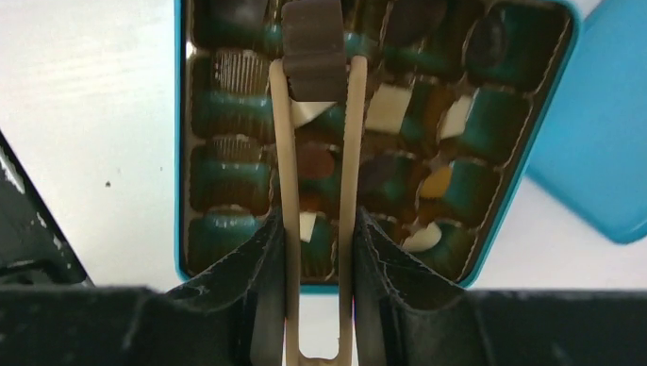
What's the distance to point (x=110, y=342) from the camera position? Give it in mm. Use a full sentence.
Measured from the camera, point (x=110, y=342) is 32 mm away.

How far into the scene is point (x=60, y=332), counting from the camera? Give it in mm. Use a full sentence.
The estimated depth of point (x=60, y=332) from the camera is 33 mm.

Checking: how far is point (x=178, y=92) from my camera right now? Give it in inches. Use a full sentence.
Point (x=178, y=92) sits 6.9 in from the camera.

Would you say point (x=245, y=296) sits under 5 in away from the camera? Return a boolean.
True

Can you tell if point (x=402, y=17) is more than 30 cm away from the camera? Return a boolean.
False

